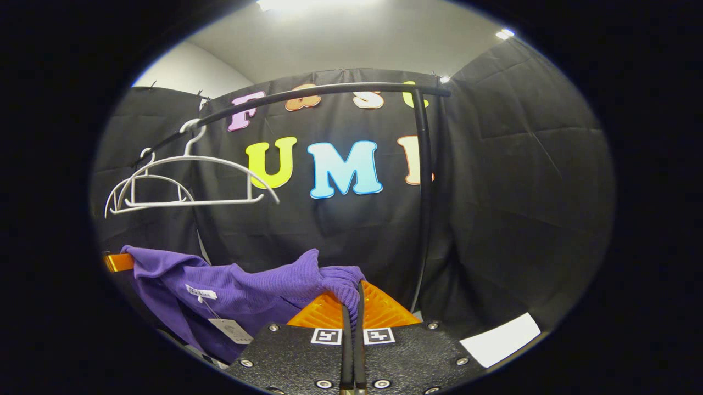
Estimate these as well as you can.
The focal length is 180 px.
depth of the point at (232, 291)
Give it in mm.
135 millimeters.
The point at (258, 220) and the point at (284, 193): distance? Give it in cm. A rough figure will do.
22 centimeters.
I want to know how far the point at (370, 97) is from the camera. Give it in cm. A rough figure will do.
86 centimeters.
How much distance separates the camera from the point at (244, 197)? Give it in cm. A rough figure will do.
83 centimeters.
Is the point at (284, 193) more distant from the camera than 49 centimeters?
Yes.
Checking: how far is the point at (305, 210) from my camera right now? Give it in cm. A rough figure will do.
85 centimeters.
